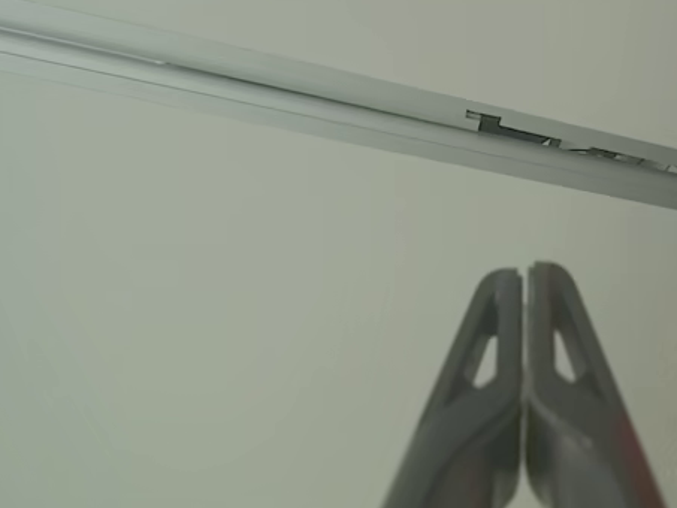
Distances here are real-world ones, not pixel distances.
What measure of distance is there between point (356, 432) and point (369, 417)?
1.14 inches

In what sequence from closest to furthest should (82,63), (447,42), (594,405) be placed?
1. (594,405)
2. (447,42)
3. (82,63)

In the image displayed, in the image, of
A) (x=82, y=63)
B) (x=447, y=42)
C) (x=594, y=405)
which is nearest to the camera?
(x=594, y=405)

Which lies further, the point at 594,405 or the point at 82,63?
the point at 82,63

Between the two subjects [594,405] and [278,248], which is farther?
[278,248]

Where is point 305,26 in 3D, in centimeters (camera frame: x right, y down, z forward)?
(-3.0, -21.6, 71.1)

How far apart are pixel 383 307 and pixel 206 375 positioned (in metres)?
0.228

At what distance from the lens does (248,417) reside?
0.941 m

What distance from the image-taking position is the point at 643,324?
781 mm

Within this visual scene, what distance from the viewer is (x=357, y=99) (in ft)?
2.419

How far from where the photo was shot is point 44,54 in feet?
2.537

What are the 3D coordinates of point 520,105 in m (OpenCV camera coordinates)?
(0.177, -0.148, 0.707)

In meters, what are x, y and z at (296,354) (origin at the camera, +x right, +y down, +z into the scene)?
(-0.044, 0.115, 0.886)

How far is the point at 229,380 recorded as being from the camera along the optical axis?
91.9 centimetres

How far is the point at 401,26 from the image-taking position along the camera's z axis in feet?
2.273

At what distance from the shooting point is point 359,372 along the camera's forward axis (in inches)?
34.80

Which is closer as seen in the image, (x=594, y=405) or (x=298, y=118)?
(x=594, y=405)

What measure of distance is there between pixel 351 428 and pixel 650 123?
19.93 inches

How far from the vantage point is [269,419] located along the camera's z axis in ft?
3.071

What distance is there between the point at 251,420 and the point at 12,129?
41.0cm

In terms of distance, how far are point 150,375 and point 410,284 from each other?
32.8 centimetres

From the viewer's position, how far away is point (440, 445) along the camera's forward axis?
0.245 ft

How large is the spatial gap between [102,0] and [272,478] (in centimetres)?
58.6
